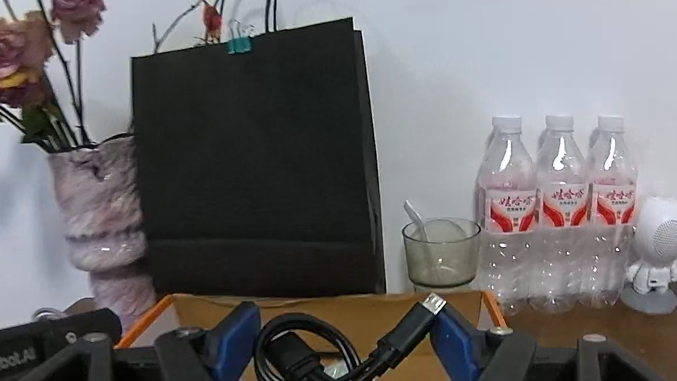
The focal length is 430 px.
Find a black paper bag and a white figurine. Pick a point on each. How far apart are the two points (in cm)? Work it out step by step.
Black paper bag: pixel (258, 174), depth: about 40.3 cm
White figurine: pixel (655, 255), depth: about 40.4 cm
Gap in the image plane: about 45.5 cm
Depth gap = 40.4 - 40.3 = 0.1 cm
Total distance = sqrt(gap in the image plane^2 + depth gap^2) = sqrt(45.5^2 + 0.1^2) = 45.5 cm
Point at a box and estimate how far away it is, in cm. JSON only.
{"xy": [490, 306], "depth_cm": 35.6}
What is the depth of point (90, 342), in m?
0.08
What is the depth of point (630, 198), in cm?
40.2
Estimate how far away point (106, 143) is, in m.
0.43
